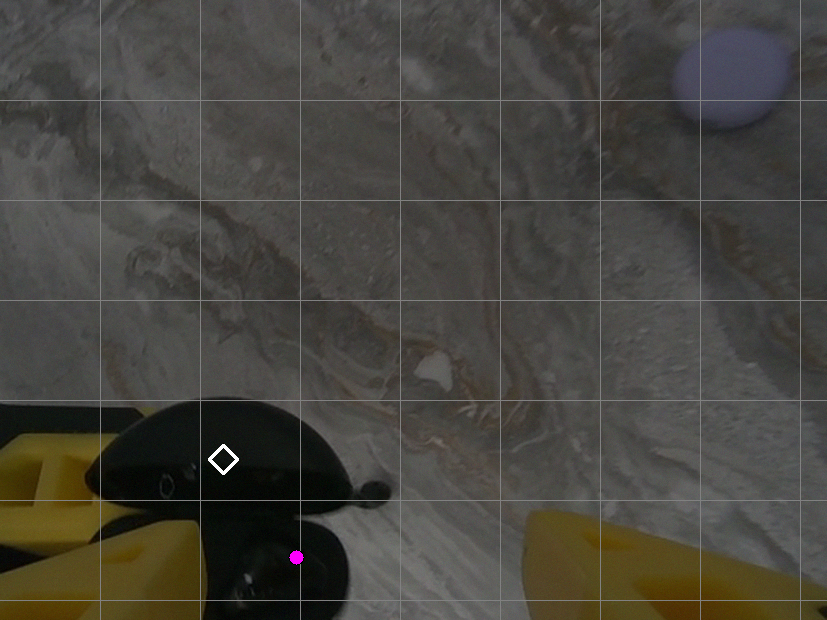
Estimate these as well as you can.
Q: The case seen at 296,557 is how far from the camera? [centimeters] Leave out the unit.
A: 11.5
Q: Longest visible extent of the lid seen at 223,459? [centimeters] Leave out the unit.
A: 4.1
